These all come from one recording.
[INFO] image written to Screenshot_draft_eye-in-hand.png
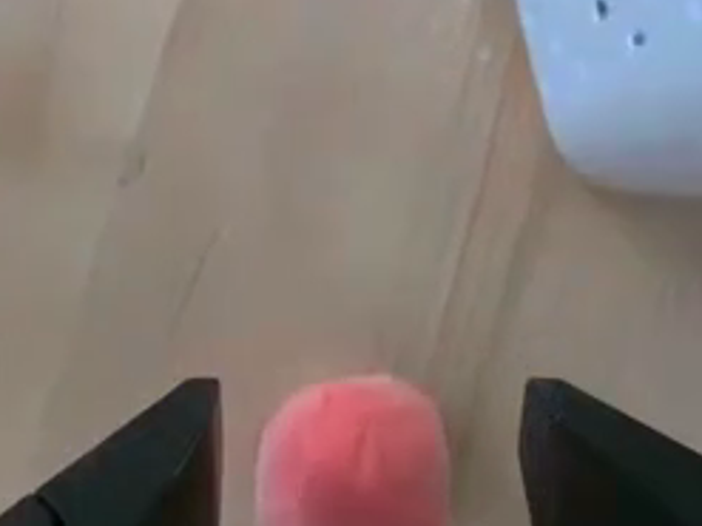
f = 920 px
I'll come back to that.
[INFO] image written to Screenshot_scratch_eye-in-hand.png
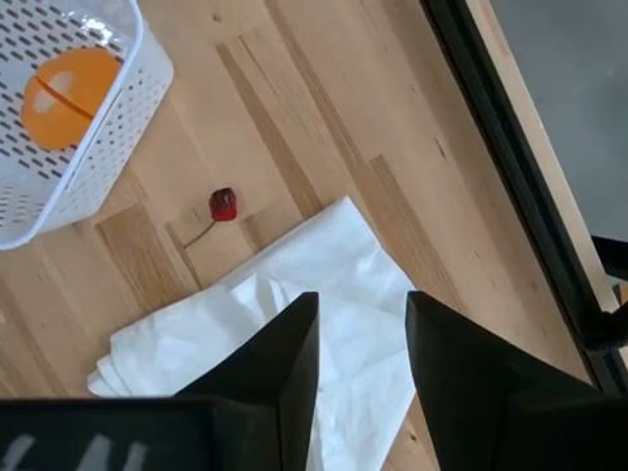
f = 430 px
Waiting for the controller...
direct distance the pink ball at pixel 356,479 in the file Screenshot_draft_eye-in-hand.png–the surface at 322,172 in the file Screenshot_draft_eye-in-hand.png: 5.0 cm
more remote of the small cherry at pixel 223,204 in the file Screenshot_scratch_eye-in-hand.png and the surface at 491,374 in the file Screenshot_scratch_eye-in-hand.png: the small cherry at pixel 223,204 in the file Screenshot_scratch_eye-in-hand.png
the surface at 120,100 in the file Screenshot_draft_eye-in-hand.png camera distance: 14.7 cm
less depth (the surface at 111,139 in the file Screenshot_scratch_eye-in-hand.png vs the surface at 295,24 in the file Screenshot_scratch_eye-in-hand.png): the surface at 111,139 in the file Screenshot_scratch_eye-in-hand.png
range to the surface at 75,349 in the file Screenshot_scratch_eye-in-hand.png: 31.2 cm
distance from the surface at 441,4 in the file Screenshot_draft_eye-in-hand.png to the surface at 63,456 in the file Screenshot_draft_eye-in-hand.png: 9.7 cm
